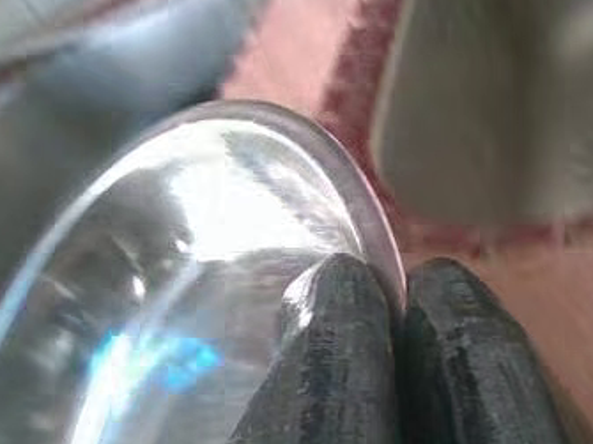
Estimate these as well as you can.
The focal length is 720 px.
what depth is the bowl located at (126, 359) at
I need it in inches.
Its depth is about 7.6 inches.
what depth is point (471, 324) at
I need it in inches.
Its depth is about 3.0 inches.
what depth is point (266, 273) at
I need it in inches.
Its depth is about 6.7 inches.
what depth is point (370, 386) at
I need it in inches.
Its depth is about 2.7 inches.
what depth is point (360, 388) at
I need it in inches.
Its depth is about 2.7 inches.
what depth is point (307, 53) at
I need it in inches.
Its depth is about 11.6 inches.
